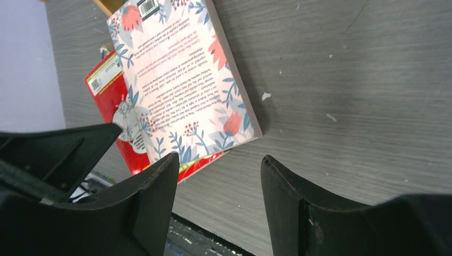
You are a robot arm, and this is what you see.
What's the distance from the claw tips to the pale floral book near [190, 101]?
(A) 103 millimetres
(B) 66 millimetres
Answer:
(A) 103 millimetres
